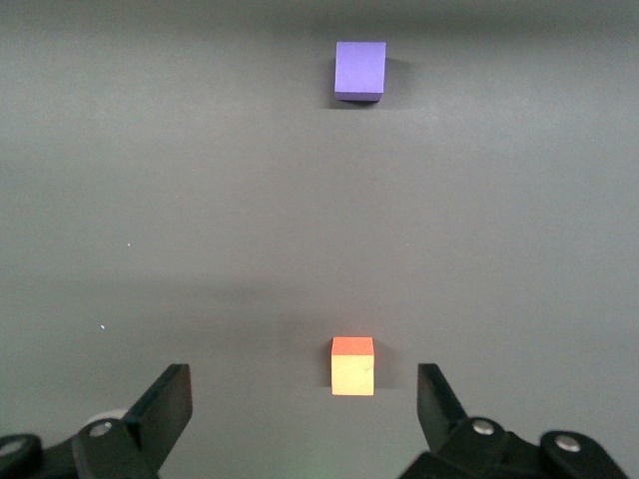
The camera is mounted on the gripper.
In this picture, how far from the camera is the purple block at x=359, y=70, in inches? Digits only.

18.8

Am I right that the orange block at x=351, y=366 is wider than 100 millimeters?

no

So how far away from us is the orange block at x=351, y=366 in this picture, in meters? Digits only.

0.550

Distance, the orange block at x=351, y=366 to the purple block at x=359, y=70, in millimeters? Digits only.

398

